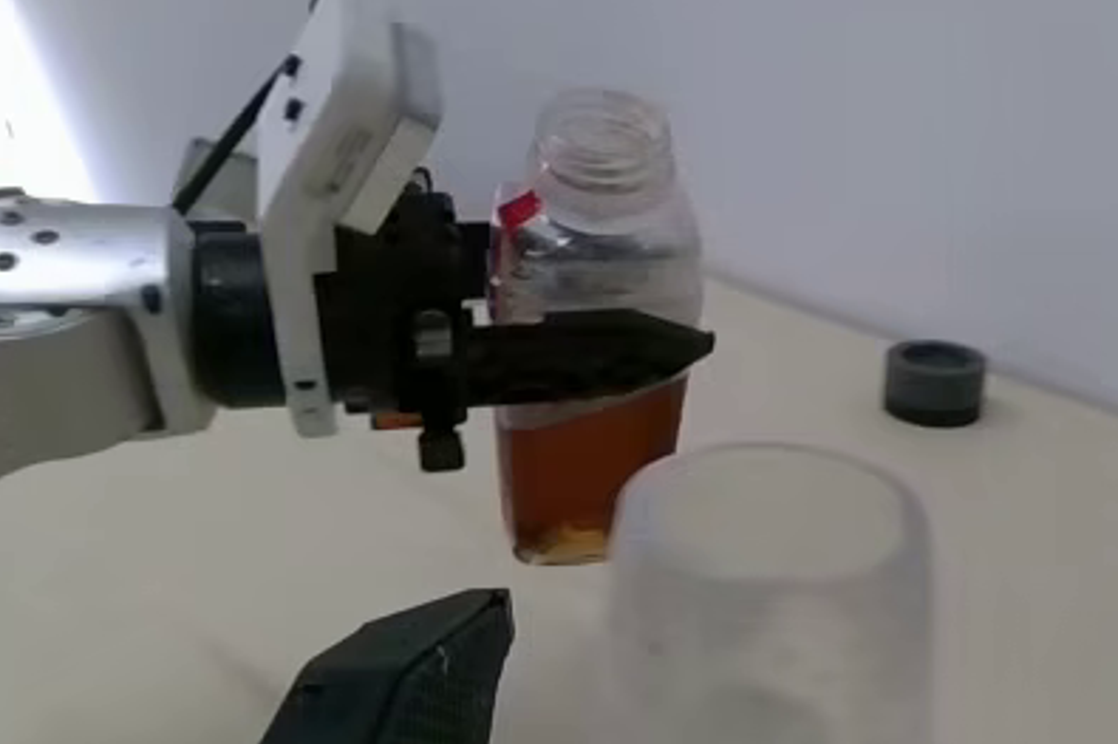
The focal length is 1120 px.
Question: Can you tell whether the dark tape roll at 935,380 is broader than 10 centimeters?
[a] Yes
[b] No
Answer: b

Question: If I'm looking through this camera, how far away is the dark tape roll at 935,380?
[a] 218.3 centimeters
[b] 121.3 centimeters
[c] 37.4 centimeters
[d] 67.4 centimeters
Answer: d

